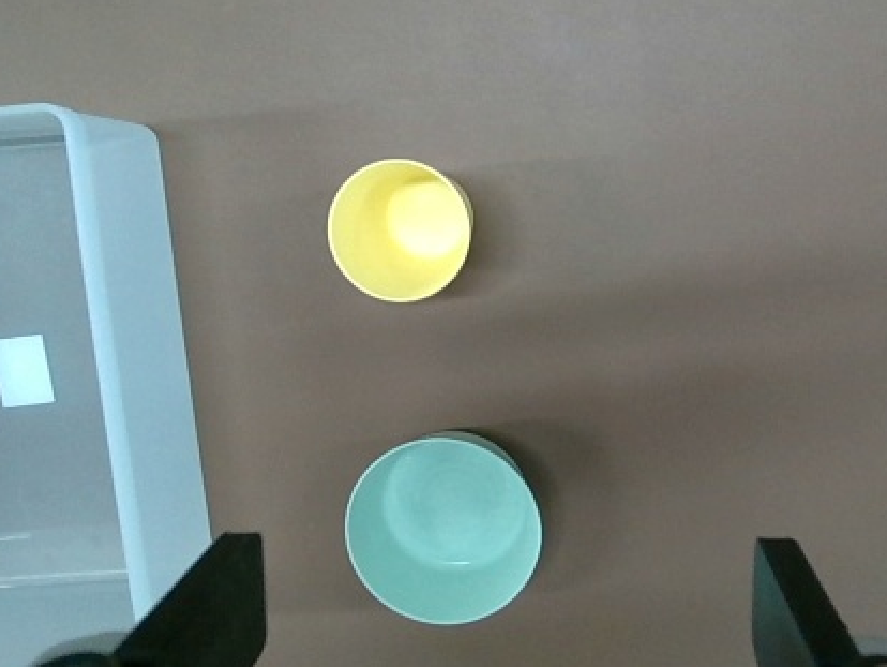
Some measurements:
1. Is the yellow cup down or up from the mint-green bowl near [442, 517] as it appears in the image?
up
2. Estimate the width of the mint-green bowl near [442, 517]: is it below 23 centimetres?
Yep.
